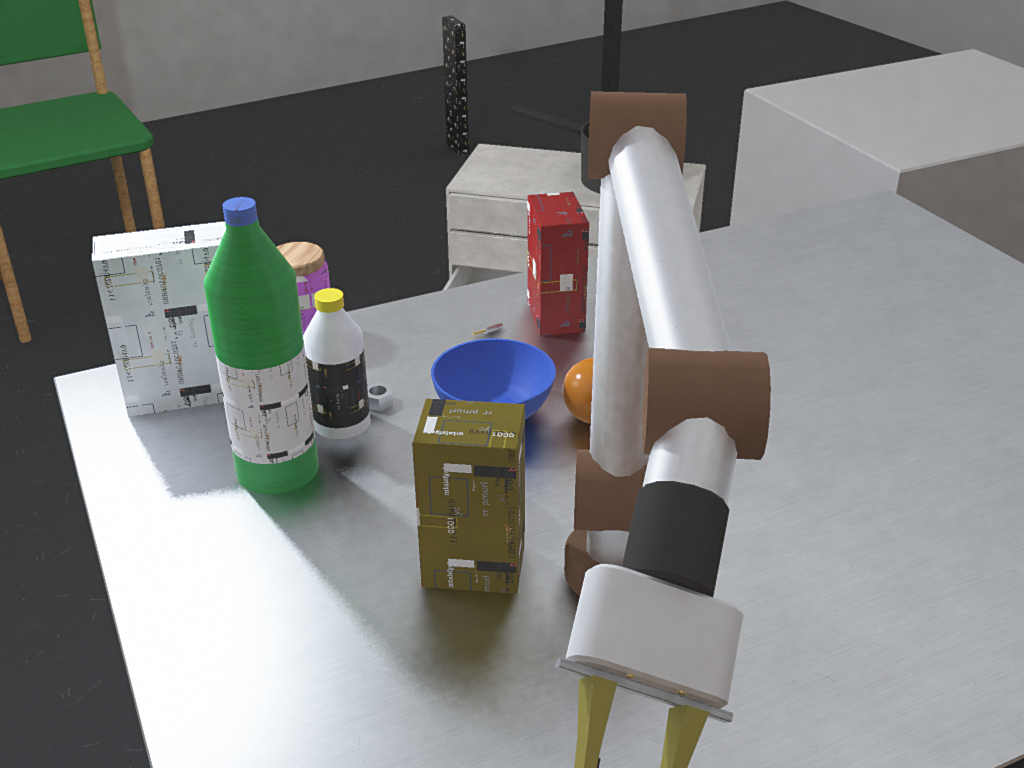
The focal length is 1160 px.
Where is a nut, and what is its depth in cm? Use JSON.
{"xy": [380, 396], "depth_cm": 133.8}
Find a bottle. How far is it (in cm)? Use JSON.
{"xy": [260, 356], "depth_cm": 112.3}
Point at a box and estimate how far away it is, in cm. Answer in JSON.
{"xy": [470, 494], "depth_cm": 102.9}
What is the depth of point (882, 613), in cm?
106.6
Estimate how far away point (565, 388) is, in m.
1.299
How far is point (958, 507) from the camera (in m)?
1.192
